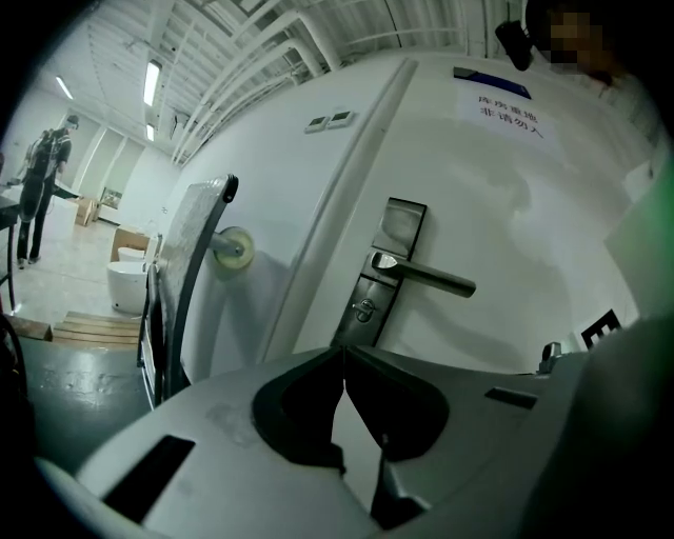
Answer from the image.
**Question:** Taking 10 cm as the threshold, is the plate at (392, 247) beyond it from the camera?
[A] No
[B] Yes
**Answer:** B

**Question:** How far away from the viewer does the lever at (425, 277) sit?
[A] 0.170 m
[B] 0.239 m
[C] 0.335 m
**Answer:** A

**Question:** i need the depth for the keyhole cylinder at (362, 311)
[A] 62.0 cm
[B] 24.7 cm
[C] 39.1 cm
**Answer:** B

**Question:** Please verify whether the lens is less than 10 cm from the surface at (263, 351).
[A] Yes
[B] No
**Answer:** B

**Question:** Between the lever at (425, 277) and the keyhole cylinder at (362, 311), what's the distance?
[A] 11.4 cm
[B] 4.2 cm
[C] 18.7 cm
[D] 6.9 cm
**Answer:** A

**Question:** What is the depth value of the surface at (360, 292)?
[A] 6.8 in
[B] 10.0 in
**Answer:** B

